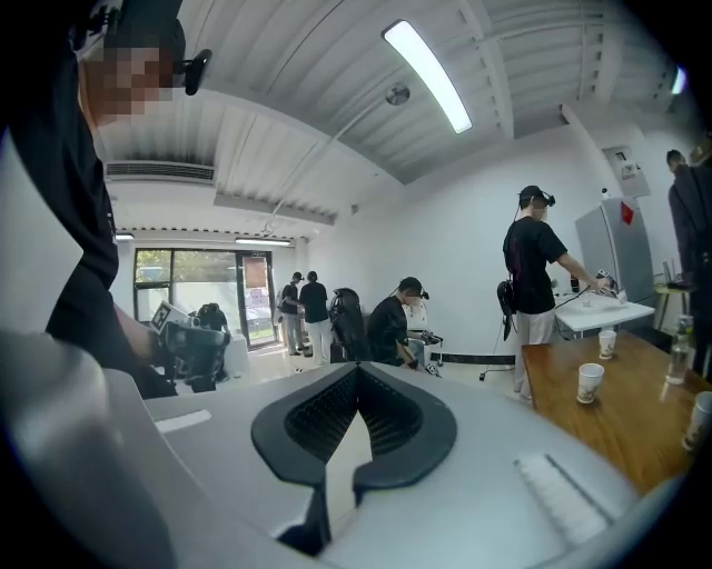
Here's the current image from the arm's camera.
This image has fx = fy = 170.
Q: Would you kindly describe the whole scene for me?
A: This is a wide fisheye view of a bright white room with a ribbed ceiling, strip lights and a large window at the far end. Several people in dark tops are around the room, some wearing caps with devices attached and working with handheld equipment. The dark jaws of a gripper are in the foreground, and a wooden table stands at the right.
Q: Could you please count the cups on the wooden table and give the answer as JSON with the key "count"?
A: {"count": 3}
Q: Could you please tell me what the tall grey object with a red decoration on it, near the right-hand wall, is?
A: It appears to be a refrigerator.
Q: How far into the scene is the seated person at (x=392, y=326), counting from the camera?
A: 4.2 ft
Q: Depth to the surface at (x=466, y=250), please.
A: 6.1 ft
